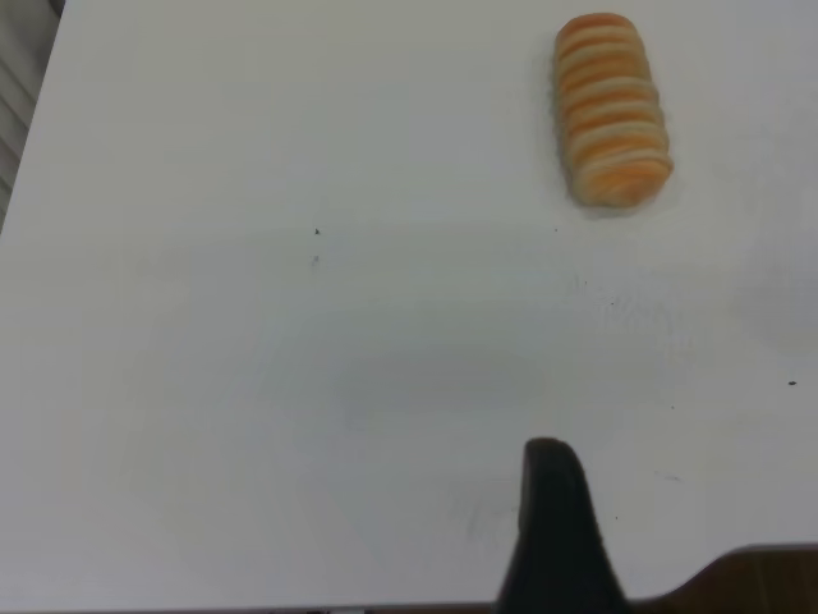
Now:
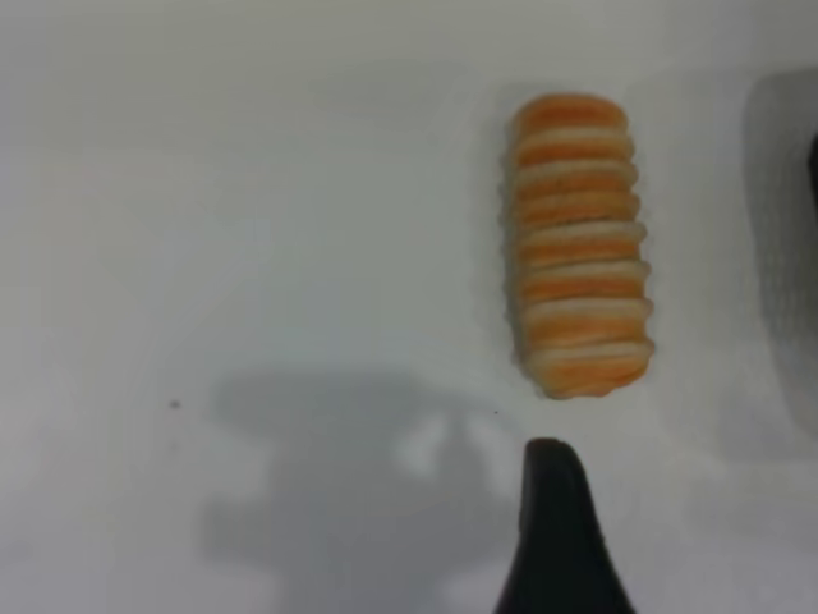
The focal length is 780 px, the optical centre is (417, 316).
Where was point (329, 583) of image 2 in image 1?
[426, 347]
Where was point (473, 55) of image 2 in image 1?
[522, 17]
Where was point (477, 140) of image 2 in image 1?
[528, 64]
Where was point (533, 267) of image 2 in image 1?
[573, 116]
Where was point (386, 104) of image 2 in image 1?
[460, 49]
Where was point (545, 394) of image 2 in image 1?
[593, 217]
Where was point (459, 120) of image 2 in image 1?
[514, 54]
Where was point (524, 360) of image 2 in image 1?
[572, 183]
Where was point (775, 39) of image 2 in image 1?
out of view
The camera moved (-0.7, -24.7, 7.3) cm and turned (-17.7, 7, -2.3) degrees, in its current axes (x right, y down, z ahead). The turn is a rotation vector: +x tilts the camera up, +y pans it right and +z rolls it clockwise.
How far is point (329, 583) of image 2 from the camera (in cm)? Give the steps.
Same point in image 1: (426, 347)
Lens distortion: small
Corrected for the turn = (426, 347) rotated by (17.7, -7, 2.3) degrees = (332, 98)
Disparity in y = 98 - 583 = -485 px
Pixels from centre = 98 - 316 = -218 px
Depth = (focal length * move down - pixels from centre * move ahead) / disparity = (780 * (-24.7) - (-218) * 7.3) / (-485) = (-19266 - (-1591.4)) / (-485) = -17674.6 / (-485) = 36.4 cm
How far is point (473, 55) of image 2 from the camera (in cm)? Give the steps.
Same point in image 1: (522, 17)
Lens distortion: small
Corrected for the turn = (522, 17) rotated by (17.7, -7, 2.3) degrees = (456, -299)
Disparity in y = -299 - 55 = -354 px
Pixels from centre = -299 - 316 = -615 px
Depth = (focal length * move down - pixels from centre * move ahead) / disparity = (780 * (-24.7) - (-615) * 7.3) / (-354) = (-19266 - (-4489.5)) / (-354) = -14776.5 / (-354) = 41.7 cm
